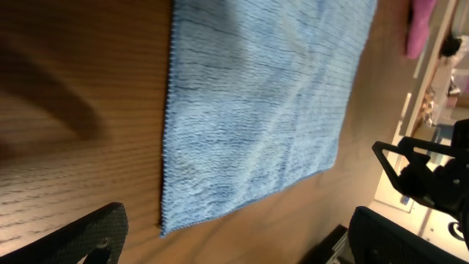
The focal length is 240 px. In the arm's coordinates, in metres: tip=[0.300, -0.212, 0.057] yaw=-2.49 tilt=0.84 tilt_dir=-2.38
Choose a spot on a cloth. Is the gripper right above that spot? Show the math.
Cloth: pixel (264, 59)
Where the gripper would land: (146, 160)
Offset right in the picture ≈ 0.101 m
Offset up in the picture ≈ 0.052 m
Picture right, in the arm's axes = (cos(yaw), sin(yaw)) = (cos(-2.49), sin(-2.49)) = (-0.795, -0.606)
Picture up, in the arm's axes = (-sin(yaw), cos(yaw)) = (0.606, -0.795)
Move = offset right × picture right + offset up × picture up = 0.101 × (-0.795, -0.606) + 0.052 × (0.606, -0.795) = (-0.049, -0.103) m
Goal = tip + move = (0.300, -0.212) + (-0.049, -0.103) = (0.251, -0.315) m
Length of the move = √((-0.049)² + (-0.103)²) = 0.114 m
Lined up (within 0.02 m)? 0.114 ≥ 0.02, so no
